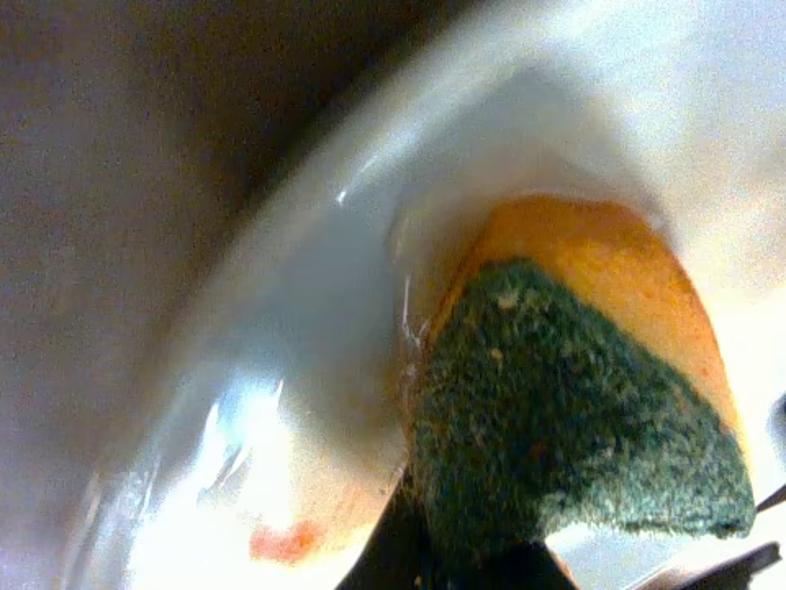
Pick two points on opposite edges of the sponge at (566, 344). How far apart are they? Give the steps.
True size ≈ 4.7 cm
Edge pixels: (551, 197), (585, 521)
Size in the image = √((585 - 551)² + (521 - 197)²) = 326 px
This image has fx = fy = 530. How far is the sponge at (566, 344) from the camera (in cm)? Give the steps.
Distance from the camera = focal length · true size / size in the image = 530 · 4.7 / 326 = 7.6 cm
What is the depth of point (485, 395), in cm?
7.1
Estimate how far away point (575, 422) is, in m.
0.07
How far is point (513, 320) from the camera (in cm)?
7.3
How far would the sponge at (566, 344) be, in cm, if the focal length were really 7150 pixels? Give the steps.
Distance from the camera = focal length · true size / size in the image = 7150 · 4.7 / 326 = 103.1 cm
